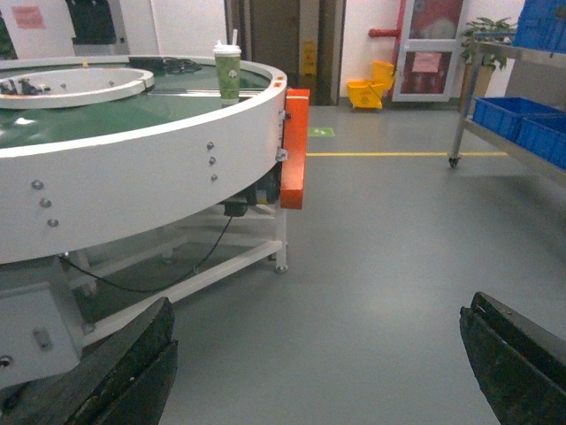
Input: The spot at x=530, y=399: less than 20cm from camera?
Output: Yes
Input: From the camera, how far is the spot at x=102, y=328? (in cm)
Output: 118.5
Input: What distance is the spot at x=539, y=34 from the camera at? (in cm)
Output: 208.4
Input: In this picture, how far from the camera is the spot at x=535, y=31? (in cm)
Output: 211.9
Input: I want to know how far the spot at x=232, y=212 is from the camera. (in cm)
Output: 142.3
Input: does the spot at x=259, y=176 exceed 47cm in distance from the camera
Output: Yes
